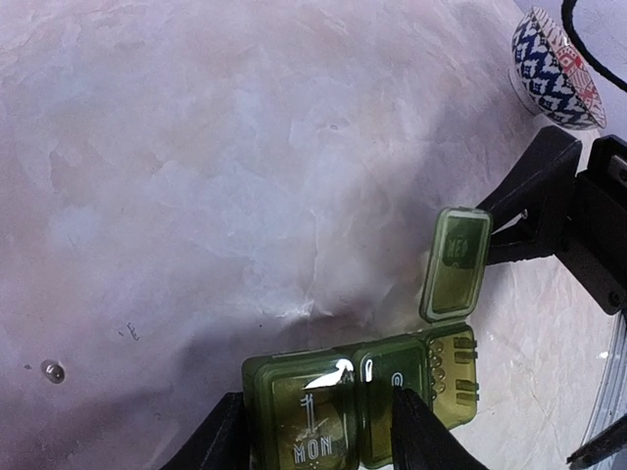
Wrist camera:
excess range of the spot at column 375, row 171 relative to the spot at column 459, row 261 (cm) = 3.3
excess range of the spot at column 427, row 149 relative to the containers at column 411, row 360 (cm) = 6.2
d(the spot at column 268, row 160, the containers at column 411, row 360) (cm) = 8.5
the spot at column 559, row 183 distance from viewpoint (cm) = 11.1
spatial distance the spot at column 200, row 119 to the spot at column 459, row 261 (cm) = 10.4
viewer distance to the spot at column 134, row 15 (cm) = 11.1
